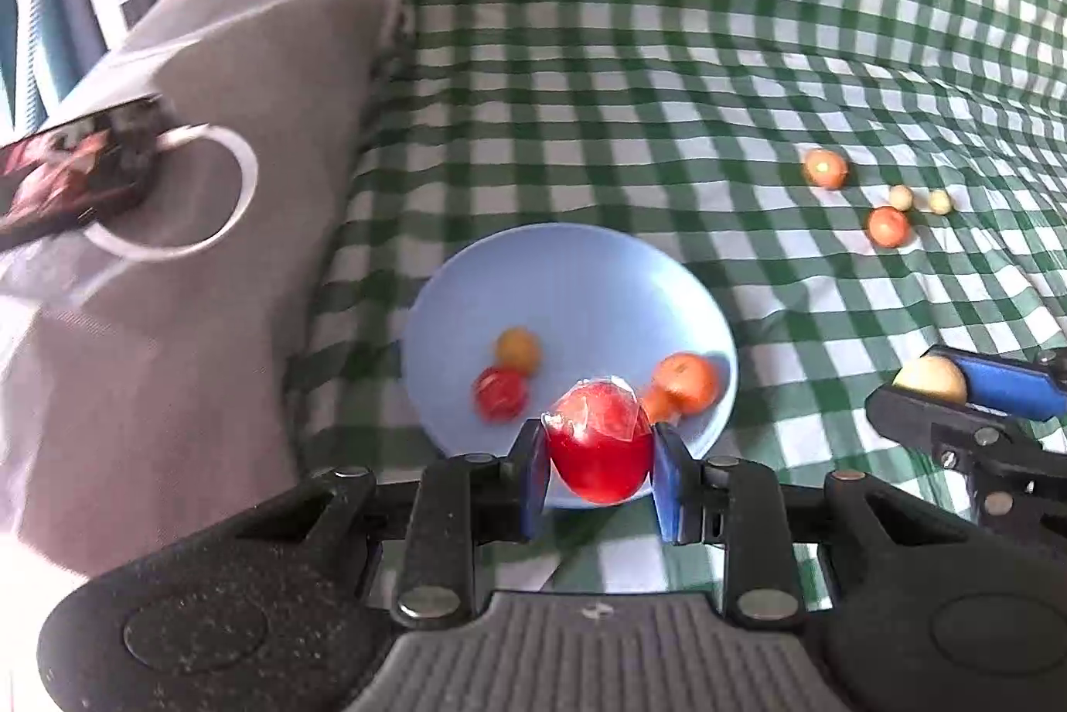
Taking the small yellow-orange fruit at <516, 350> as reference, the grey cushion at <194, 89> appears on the left side in the photo.
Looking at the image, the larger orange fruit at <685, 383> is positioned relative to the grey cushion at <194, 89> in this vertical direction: down.
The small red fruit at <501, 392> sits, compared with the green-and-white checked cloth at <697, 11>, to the left in the photo.
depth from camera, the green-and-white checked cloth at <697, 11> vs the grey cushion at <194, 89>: farther
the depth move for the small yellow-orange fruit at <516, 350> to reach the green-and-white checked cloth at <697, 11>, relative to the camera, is farther
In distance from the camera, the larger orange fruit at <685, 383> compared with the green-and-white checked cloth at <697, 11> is closer.
